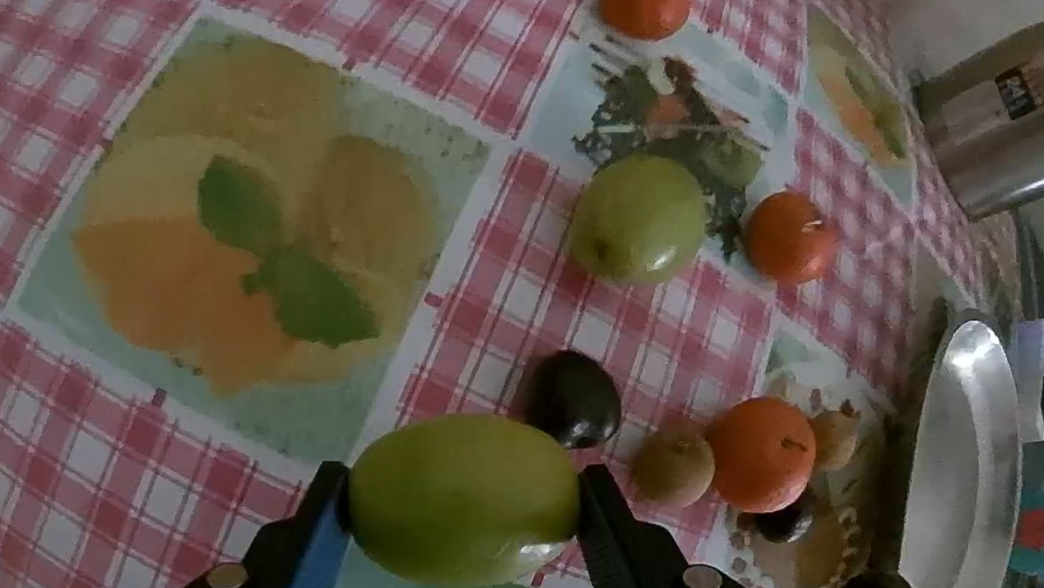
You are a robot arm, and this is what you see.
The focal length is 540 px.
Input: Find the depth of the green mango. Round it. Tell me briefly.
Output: Somewhere near 9 cm.
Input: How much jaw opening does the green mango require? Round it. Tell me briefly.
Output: I'd put it at 4 cm.
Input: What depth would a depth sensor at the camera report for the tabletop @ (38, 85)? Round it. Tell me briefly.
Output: Roughly 13 cm.
